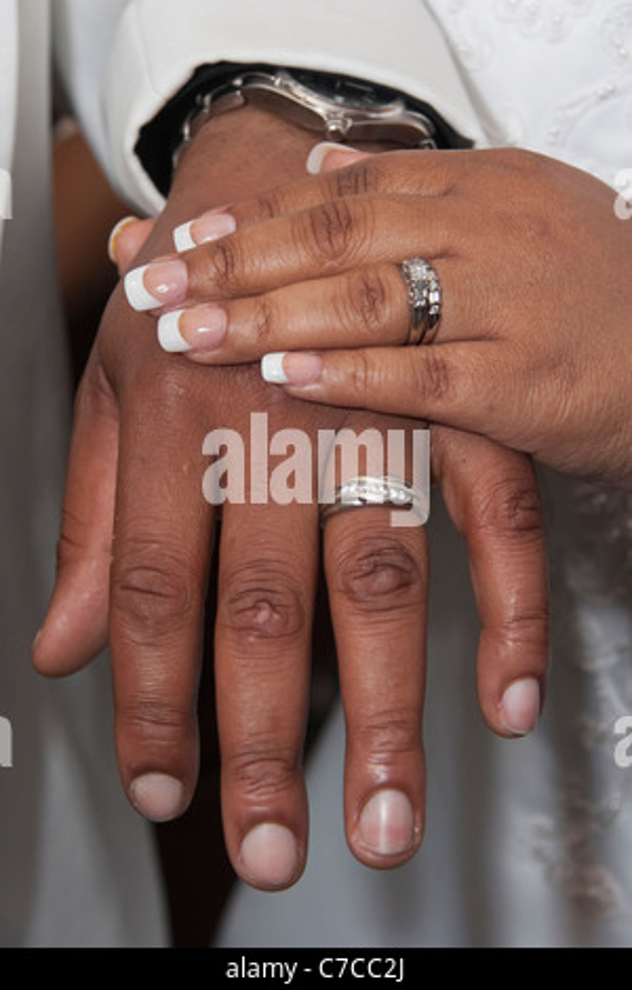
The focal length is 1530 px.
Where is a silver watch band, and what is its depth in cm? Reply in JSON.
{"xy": [310, 112], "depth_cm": 38.9}
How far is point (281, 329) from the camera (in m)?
0.329
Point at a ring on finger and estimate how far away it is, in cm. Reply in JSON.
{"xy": [422, 298], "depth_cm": 33.2}
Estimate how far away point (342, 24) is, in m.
0.391
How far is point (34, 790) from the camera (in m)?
0.425
